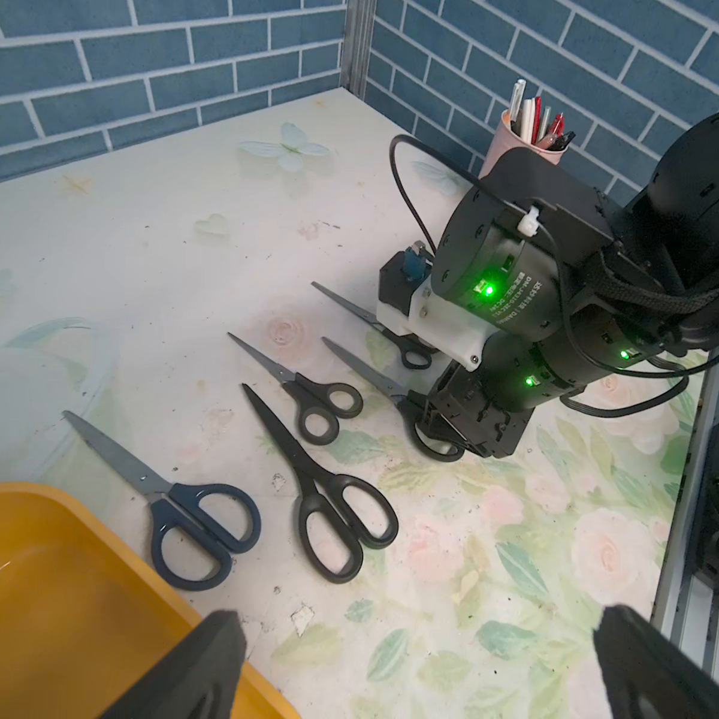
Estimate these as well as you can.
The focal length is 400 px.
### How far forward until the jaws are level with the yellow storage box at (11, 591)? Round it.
4 inches

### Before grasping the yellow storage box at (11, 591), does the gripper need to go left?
Yep

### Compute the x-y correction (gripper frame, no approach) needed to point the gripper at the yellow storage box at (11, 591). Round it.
Left 9 inches; down 5 inches

